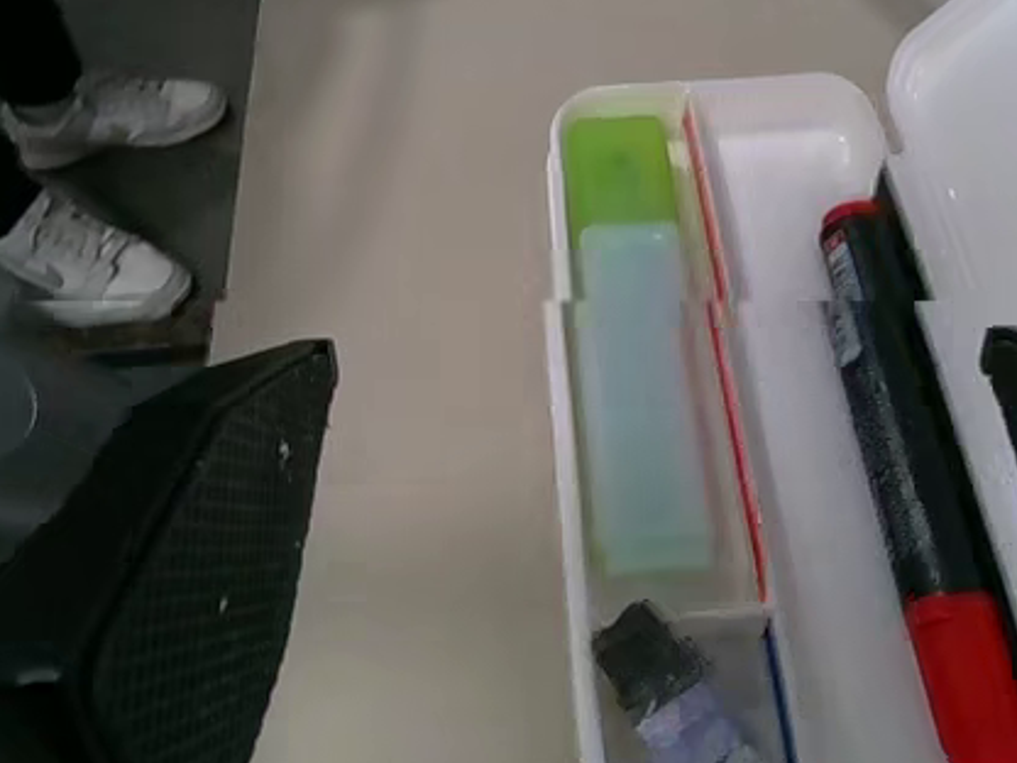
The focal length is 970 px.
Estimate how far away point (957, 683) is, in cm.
18.1
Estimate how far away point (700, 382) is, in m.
0.231
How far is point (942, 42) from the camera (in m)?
0.239
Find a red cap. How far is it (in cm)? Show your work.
Pixel: (957, 629)
Edges: (929, 704), (1014, 679)
Size in the image = √((1014 - 929)² + (704 - 679)²) = 89 px
Physical size ≈ 1.6 cm
Depth = focal length · physical size / size in the image = 970 · 1.6 / 89 = 17.4 cm
